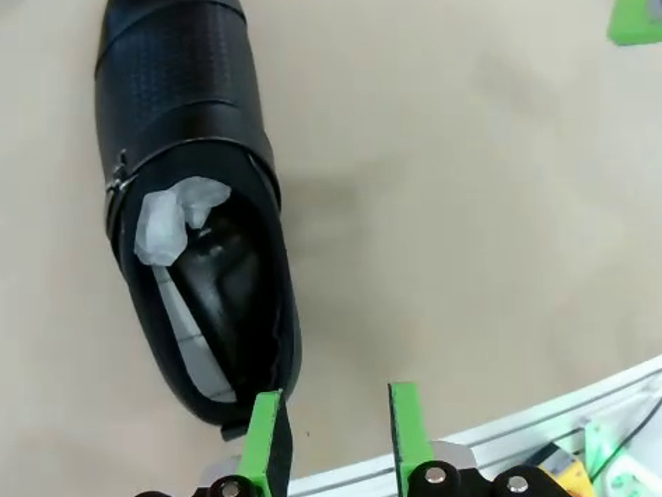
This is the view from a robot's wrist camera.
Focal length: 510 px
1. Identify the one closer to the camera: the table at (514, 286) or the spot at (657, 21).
The spot at (657, 21).
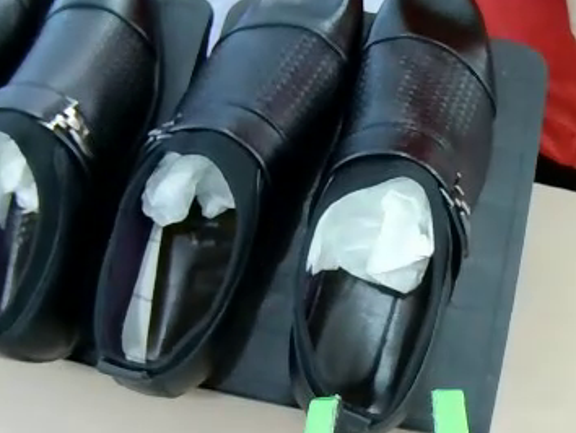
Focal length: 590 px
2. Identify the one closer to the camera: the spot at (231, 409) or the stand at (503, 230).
The stand at (503, 230).
